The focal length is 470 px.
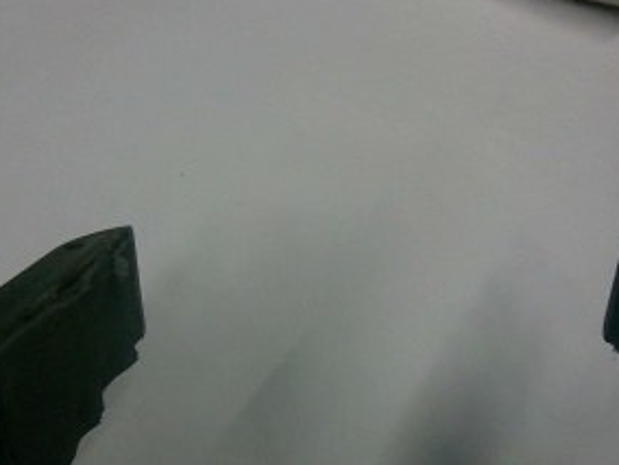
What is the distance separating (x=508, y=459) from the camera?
115 mm

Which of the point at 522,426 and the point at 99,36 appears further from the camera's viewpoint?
the point at 99,36

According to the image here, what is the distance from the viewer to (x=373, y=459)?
0.381 feet

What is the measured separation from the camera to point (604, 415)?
0.119 meters

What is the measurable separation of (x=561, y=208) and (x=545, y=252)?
0.063 feet

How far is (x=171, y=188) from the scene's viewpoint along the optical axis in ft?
0.540

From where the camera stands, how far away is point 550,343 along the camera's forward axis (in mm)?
130

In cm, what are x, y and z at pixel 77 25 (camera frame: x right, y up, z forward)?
(-10.6, 9.5, 21.8)

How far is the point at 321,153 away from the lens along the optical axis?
17.0 cm

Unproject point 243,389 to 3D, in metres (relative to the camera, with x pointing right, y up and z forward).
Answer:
(-0.018, -0.042, 0.127)

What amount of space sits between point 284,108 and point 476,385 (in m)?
0.120

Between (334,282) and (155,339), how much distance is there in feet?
0.175

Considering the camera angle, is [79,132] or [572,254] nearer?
[572,254]

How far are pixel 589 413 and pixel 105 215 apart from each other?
155 millimetres

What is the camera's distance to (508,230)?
0.150 metres

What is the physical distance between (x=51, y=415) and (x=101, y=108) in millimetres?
149

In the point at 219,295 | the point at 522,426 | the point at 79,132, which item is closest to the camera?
the point at 522,426

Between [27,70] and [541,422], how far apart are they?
0.228 meters

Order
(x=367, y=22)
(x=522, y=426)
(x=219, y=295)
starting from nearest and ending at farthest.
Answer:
(x=522, y=426), (x=219, y=295), (x=367, y=22)

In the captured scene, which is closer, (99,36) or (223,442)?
(223,442)

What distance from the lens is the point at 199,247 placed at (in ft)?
0.497

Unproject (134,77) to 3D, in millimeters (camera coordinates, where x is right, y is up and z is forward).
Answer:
(-72, 64, 197)

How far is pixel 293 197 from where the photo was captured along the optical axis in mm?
160
